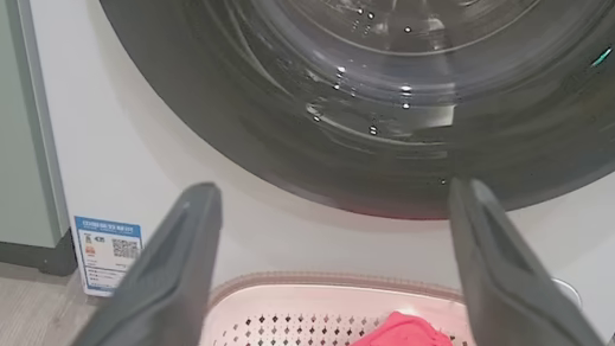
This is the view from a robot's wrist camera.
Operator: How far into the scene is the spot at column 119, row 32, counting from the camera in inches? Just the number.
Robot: 18
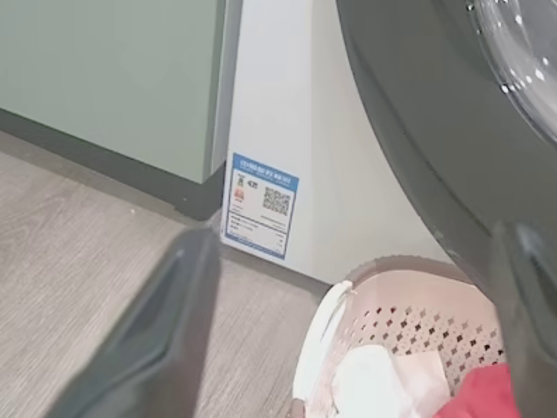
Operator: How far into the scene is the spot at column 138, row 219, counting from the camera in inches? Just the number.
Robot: 32
